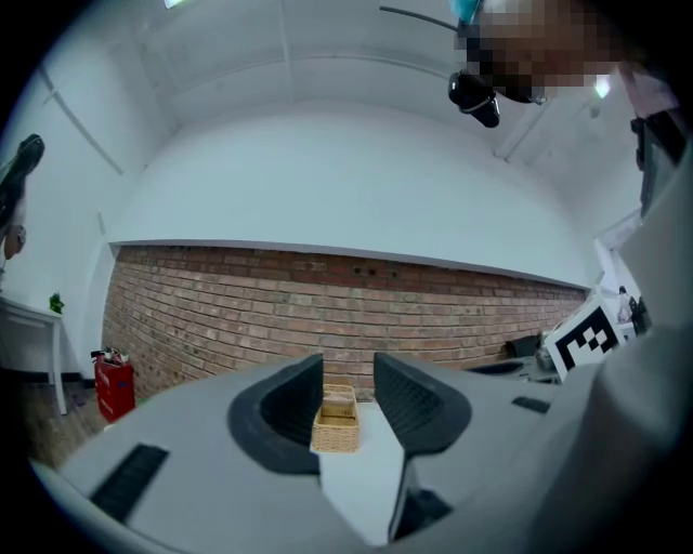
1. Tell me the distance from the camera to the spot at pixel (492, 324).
around 75.1 cm
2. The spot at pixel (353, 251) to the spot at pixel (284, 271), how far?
around 35.6 cm
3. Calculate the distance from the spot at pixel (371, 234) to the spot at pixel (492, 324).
around 87.9 cm
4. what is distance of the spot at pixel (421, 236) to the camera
around 71.9 cm
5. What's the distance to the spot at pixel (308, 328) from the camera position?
around 70.4 cm
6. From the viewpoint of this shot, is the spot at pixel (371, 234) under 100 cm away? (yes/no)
yes
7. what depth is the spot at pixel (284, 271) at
around 78.0 cm
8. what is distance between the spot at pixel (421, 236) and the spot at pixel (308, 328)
around 67.6 cm
